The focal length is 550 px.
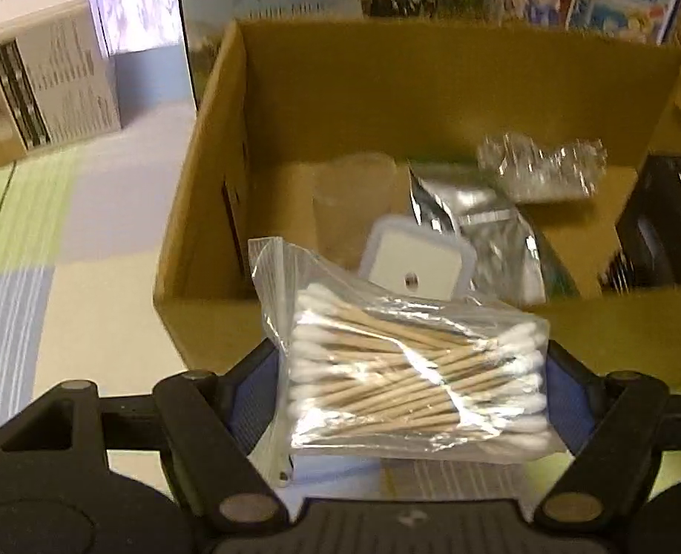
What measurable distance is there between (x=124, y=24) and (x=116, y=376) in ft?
4.131

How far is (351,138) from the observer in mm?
399

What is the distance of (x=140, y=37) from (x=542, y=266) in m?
1.341

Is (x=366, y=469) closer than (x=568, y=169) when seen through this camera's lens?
Yes

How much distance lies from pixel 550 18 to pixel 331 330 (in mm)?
477

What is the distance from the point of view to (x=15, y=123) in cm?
39.4

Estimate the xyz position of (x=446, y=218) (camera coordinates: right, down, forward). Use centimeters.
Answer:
(6.6, -3.7, 34.3)

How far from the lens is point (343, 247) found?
0.329 metres

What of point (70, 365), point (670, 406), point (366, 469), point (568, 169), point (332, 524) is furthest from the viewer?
point (568, 169)

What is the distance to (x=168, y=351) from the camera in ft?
1.084

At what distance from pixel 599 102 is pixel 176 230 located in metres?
0.315

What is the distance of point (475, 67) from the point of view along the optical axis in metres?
0.346

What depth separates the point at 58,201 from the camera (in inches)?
15.78

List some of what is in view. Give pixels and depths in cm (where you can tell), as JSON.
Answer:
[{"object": "black box", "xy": [676, 226], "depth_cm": 29.3}, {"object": "open cardboard box", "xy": [428, 70], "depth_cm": 34.9}, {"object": "clear cup", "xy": [354, 197]}, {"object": "checked tablecloth", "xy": [5, 264], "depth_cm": 36.5}, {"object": "white carton", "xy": [12, 78], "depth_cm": 36.2}, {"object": "crinkled clear bag", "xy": [539, 167]}]

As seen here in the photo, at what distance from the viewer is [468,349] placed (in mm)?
137

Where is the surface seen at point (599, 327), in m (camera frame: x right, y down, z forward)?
(0.110, 0.024, 0.219)

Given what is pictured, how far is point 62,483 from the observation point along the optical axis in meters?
0.065

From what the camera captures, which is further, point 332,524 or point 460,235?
point 460,235
